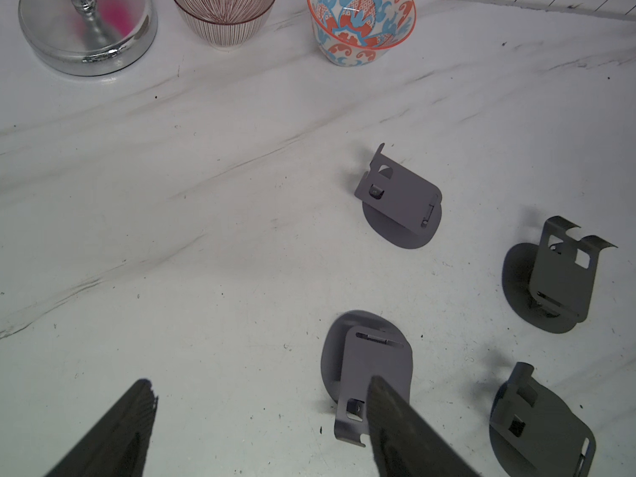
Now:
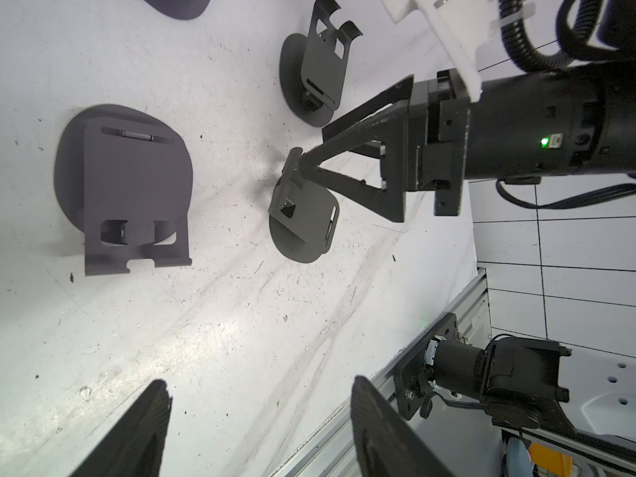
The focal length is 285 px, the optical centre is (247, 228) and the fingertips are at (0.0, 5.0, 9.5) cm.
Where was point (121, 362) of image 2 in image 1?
out of view
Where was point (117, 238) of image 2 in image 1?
[354, 411]
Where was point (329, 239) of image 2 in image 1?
out of view
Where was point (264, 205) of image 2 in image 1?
[483, 410]
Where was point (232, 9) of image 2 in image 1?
[454, 234]
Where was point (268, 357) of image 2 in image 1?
out of view
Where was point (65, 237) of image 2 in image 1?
[321, 399]
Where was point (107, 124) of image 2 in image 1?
[360, 331]
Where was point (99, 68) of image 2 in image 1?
[355, 287]
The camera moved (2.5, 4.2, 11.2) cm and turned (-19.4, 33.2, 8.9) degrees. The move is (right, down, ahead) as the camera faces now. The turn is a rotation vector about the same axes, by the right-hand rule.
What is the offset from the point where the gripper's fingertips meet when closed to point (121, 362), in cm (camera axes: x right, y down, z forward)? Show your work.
Match in image 1: out of view, so can't triangulate
Depth ~ 17.6 cm
Right of the camera ~ -7.8 cm
Down from the camera ~ 7.8 cm
From the fingertips = (right, down, depth) - fingertips = (-7.8, 7.8, 17.6) - (0.0, 5.0, 9.5) = (-7.8, 2.8, 8.1) cm
Between the fingers? no
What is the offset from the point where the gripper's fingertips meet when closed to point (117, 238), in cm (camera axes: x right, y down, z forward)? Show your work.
Match in image 1: (354, 411)
Lens distortion: small
Without the rotation = (354, 411) rotated by (19.4, -33.2, -8.9) degrees = (195, 285)
Shift in x = 195 - 117 = 78 px
Pixels from centre = 195 - 247 = -52 px
Depth = (focal length * move right - pixels from centre * move ahead) / shift = (285 * 2.5 - (-52) * 11.2) / 78 = (712.5 - (-582.4)) / 78 = 1294.9 / 78 = 16.6 cm
Right of the camera = (x - centre x) * depth / focal length = (117 - 247) * 16.6 / 285 = -7.6 cm
Down from the camera = (y - centre y) * depth / focal length = (238 - 228) * 16.6 / 285 = 0.6 cm
From the fingertips = (right, down, depth) - fingertips = (-7.6, 0.6, 16.6) - (0.0, 5.0, 9.5) = (-7.6, -4.4, 7.1) cm
Between the fingers? no
